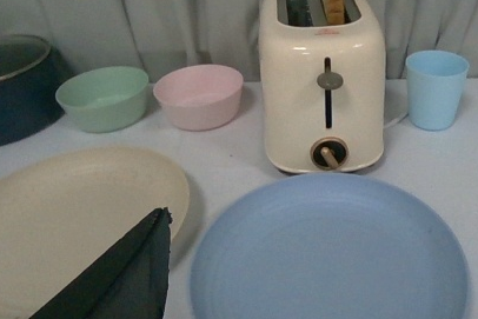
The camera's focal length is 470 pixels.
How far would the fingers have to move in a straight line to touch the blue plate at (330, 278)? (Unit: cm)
I estimate 32.3 cm.
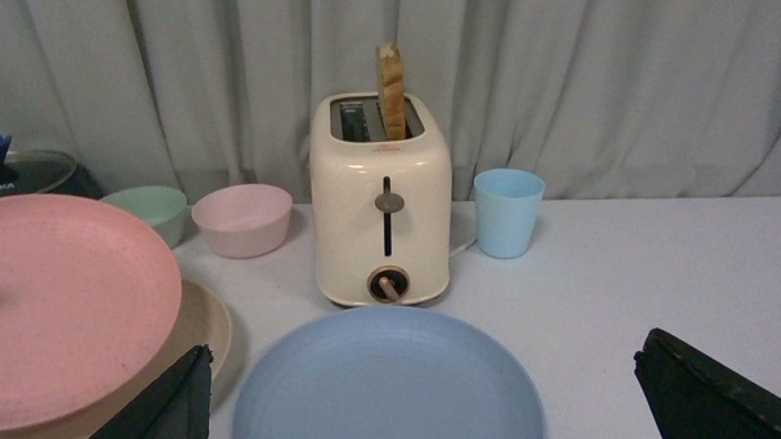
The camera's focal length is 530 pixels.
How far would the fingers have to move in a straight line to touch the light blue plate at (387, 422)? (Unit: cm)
I estimate 32.4 cm.
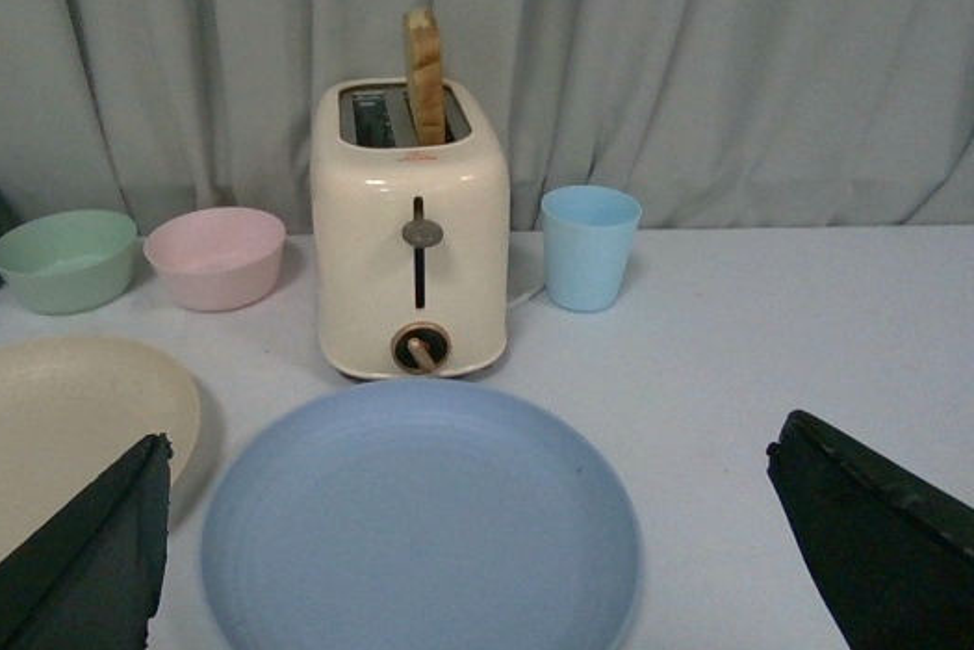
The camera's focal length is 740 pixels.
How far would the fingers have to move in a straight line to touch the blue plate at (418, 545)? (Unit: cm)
I estimate 32.4 cm.
